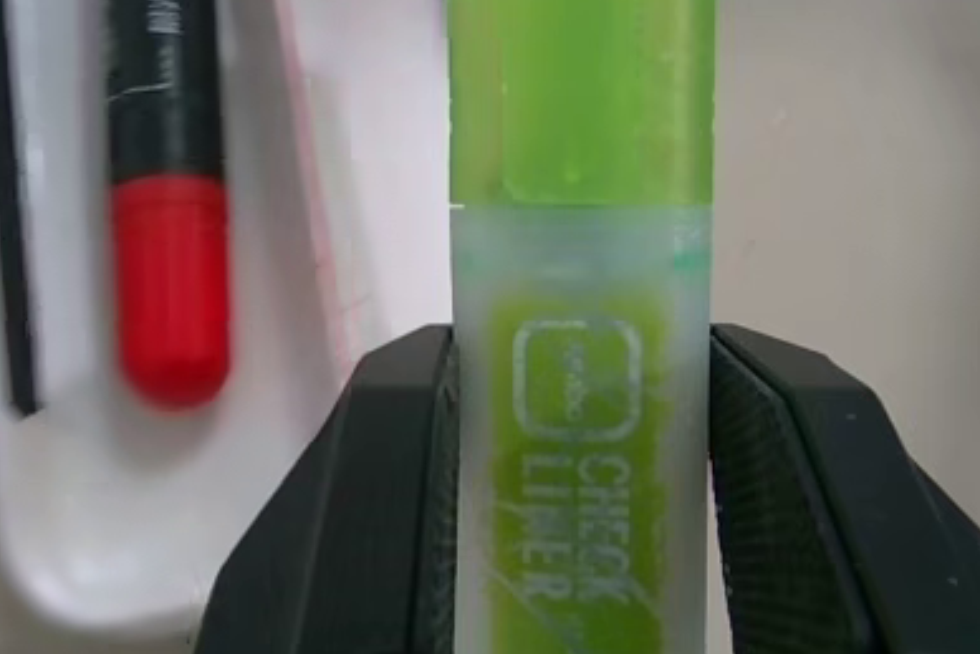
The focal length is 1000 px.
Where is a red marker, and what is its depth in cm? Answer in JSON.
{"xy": [167, 160], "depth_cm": 15.0}
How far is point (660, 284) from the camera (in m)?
0.092
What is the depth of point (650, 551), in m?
0.093
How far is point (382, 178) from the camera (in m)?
0.163
